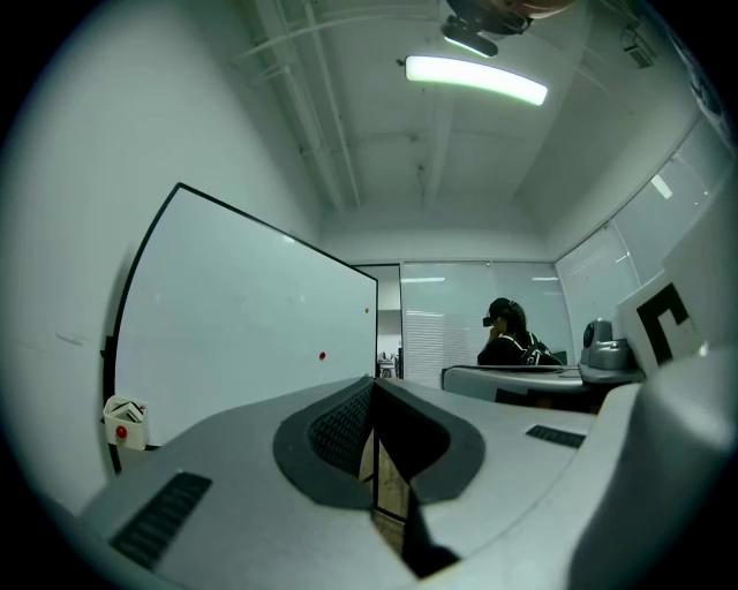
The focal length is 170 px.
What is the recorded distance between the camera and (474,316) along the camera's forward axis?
2.04 metres

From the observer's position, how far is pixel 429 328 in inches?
82.10

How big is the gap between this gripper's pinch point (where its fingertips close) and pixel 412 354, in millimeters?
2100

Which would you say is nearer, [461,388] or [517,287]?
[461,388]

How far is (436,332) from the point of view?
2.06 meters

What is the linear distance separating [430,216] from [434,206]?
0.700 feet

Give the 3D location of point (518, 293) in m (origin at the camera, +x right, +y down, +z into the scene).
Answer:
(2.077, 0.006, 2.017)

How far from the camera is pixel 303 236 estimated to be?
224.3 cm

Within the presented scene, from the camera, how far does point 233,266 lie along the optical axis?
54.1 cm

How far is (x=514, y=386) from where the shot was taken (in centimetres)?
7.5

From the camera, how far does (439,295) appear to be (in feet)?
7.18

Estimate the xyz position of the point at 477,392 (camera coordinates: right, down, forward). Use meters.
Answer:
(0.070, 0.065, 0.093)

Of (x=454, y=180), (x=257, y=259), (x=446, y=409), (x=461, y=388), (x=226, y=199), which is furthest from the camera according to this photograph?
(x=454, y=180)

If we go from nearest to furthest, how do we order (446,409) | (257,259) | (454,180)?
1. (446,409)
2. (257,259)
3. (454,180)

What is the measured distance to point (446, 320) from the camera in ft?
6.83

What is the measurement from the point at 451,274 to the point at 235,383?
242.8 cm

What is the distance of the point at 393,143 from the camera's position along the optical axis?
1.85 m

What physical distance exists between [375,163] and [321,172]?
78.1 centimetres

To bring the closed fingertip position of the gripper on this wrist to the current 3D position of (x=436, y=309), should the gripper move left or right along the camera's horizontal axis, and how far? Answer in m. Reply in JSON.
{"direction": "right", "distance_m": 0.835}

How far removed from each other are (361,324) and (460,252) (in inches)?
79.53

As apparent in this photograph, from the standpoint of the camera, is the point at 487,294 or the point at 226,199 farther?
the point at 487,294

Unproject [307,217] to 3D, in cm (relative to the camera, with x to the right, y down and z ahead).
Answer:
(-91.0, -108.9, 229.9)

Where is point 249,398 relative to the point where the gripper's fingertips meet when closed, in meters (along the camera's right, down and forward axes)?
(-0.437, 0.321, 0.377)

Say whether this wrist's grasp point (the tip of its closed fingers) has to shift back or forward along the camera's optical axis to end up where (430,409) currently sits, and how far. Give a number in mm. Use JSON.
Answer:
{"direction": "back", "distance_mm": 45}

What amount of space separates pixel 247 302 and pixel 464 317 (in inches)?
88.30

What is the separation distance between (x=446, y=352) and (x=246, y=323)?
6.830 ft

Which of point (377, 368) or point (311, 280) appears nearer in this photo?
point (311, 280)
